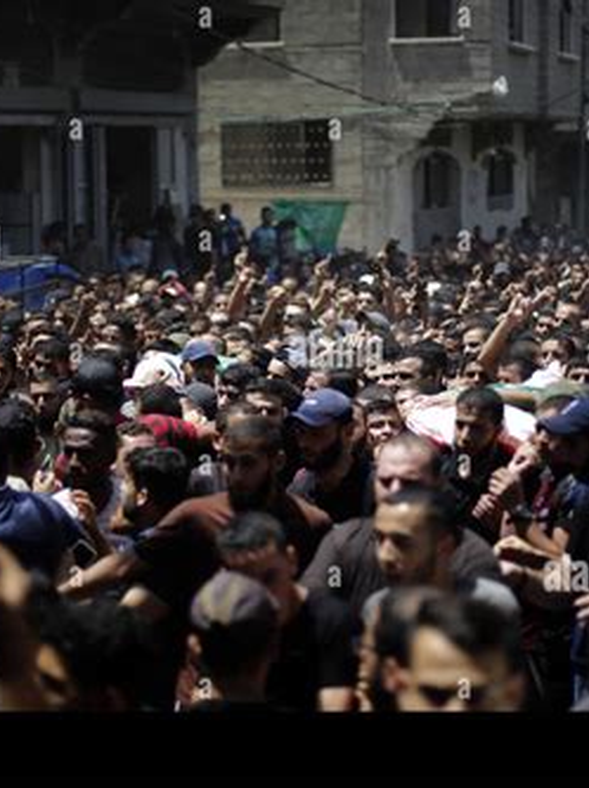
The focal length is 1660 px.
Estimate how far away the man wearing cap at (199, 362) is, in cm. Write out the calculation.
Edges: (201, 337), (201, 383)
Real size: about 22.8 cm
Apparent size = 383 - 337 = 46 px
Distance from the camera = focal length * real size / apparent size = 1660 * 22.8 / 46 = 822.8 cm
